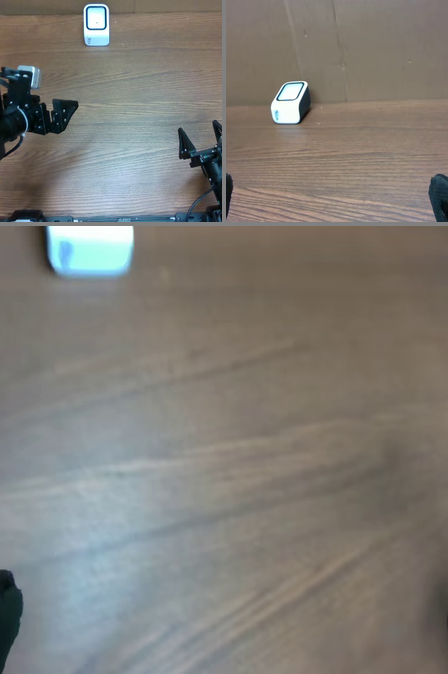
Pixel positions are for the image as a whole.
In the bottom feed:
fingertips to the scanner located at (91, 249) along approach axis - 41.5 centimetres.
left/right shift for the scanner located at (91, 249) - 13.5 centimetres left.
